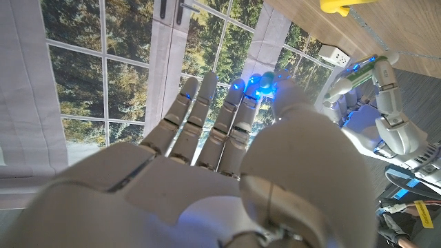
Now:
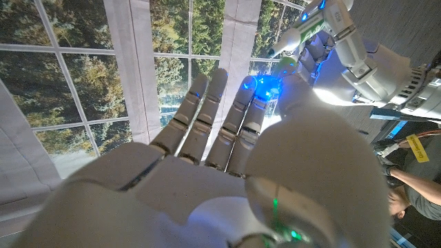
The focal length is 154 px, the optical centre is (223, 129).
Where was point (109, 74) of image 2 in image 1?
[139, 83]
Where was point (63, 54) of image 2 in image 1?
[107, 60]
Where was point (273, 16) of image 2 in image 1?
[290, 62]
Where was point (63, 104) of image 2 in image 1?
[94, 99]
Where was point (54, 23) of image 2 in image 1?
[109, 36]
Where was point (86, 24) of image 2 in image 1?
[133, 41]
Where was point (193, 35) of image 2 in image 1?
[218, 65]
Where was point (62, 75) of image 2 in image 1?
[101, 76]
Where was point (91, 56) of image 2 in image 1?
[129, 66]
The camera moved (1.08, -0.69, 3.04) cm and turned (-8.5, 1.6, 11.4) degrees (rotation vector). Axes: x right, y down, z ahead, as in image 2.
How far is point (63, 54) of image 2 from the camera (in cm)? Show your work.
Match in image 1: (107, 60)
Lens distortion: small, but non-square pixels can throw off triangulation
Depth ≈ 38.1 cm
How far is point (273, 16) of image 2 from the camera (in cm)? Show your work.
Match in image 1: (290, 62)
Lens distortion: small, but non-square pixels can throw off triangulation
Depth ≈ 61.6 cm
